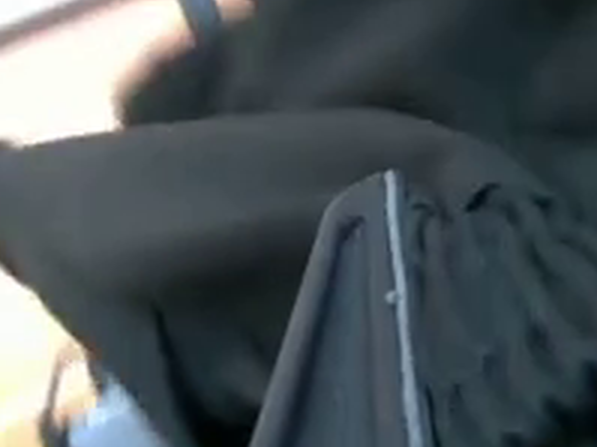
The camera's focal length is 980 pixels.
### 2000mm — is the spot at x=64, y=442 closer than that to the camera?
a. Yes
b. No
a

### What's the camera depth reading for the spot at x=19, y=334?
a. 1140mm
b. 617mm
a

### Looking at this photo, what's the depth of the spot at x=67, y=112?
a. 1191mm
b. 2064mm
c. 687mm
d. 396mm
a

